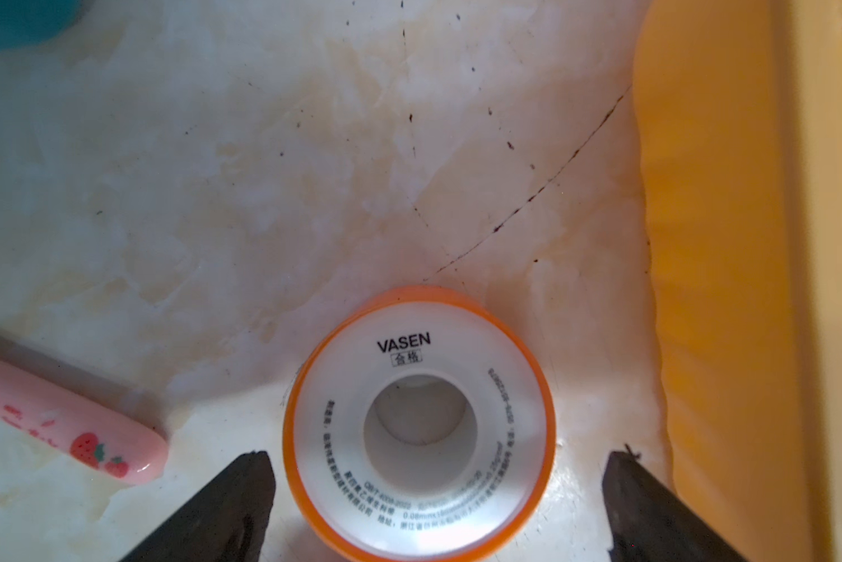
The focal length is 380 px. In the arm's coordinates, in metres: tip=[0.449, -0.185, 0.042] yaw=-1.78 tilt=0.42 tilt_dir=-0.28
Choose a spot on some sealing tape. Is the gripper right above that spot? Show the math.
Sealing tape: pixel (415, 509)
Where the gripper would land: (425, 430)
Error right in the picture ≈ -0.003 m
Error up in the picture ≈ -0.007 m
Picture right, in the arm's axes = (cos(yaw), sin(yaw)) = (cos(-1.78), sin(-1.78)) = (-0.208, -0.978)
Picture up, in the arm's axes = (-sin(yaw), cos(yaw)) = (0.978, -0.208)
Move = error right * picture right + error up * picture up = -0.003 * (-0.208, -0.978) + (-0.007) * (0.978, -0.208) = (-0.006, 0.004) m
New position = tip + move = (0.449, -0.185) + (-0.006, 0.004) = (0.443, -0.181) m
Length of the move = sqrt((-0.006)^2 + 0.004^2) = 0.007 m
Lined up (within 0.02 m)? 0.007 < 0.02, so yes
